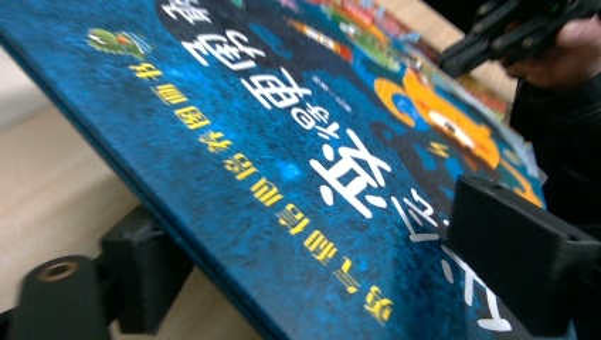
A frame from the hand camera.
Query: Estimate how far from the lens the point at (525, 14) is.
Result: 281 mm.
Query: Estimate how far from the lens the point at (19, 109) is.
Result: 151 mm.
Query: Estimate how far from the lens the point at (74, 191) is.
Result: 142 mm.
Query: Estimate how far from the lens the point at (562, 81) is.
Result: 293 mm.
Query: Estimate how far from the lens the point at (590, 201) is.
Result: 405 mm.
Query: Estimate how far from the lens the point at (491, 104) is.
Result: 297 mm.
